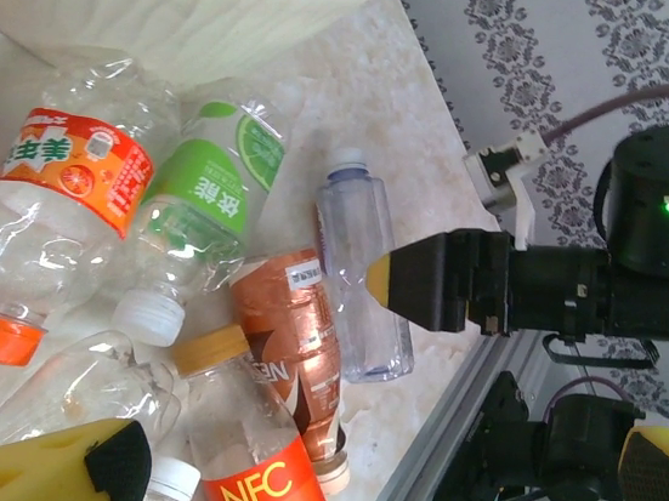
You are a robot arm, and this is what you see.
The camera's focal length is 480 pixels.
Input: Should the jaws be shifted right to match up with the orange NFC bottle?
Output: No.
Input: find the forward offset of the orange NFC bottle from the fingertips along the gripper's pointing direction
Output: About 3.9 in.
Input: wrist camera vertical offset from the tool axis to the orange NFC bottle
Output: Estimate: 5.5 in down.
